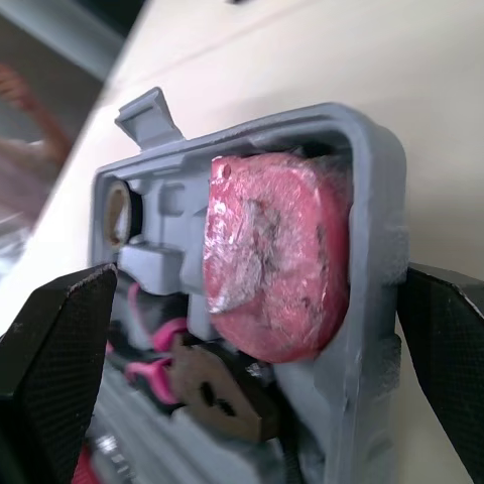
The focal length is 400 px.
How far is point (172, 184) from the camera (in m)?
0.177
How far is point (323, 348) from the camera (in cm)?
9.2
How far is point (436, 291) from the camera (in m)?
0.079
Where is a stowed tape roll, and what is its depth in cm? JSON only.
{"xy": [123, 206], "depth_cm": 20.7}
